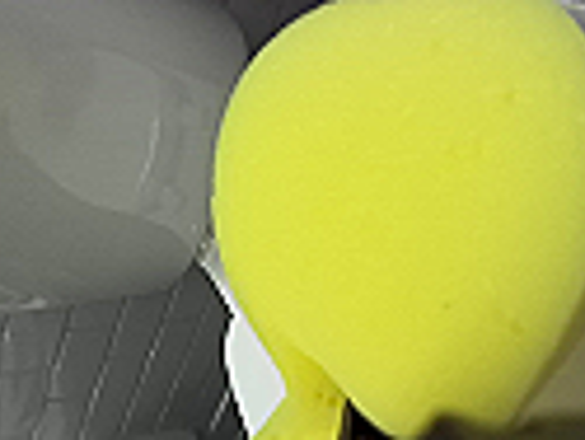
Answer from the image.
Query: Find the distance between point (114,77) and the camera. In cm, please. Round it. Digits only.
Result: 37
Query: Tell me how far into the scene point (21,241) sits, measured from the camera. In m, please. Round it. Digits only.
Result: 0.38
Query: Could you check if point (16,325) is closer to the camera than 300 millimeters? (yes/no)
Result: No.
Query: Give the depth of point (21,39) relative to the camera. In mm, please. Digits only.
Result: 313
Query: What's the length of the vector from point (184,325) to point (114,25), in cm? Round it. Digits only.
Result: 61
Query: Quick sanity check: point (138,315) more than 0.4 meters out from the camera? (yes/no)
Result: Yes.
